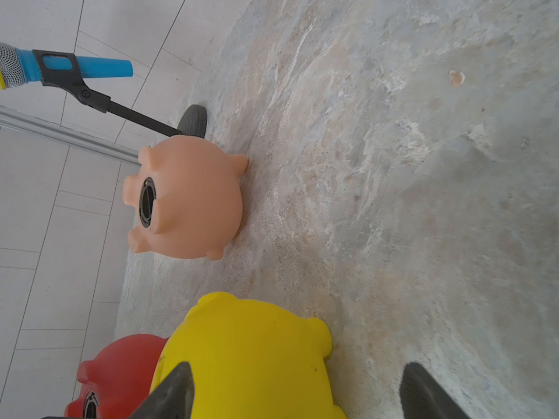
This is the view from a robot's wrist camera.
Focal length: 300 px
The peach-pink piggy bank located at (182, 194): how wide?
Just about 12.0cm.
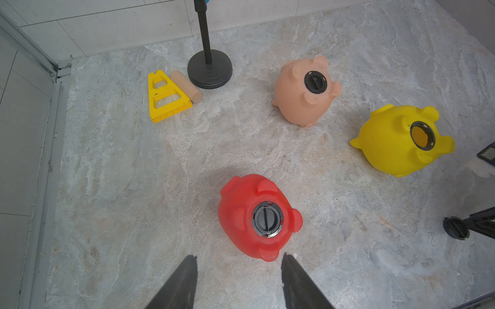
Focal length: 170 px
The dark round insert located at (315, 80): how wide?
Just about 4.0cm.
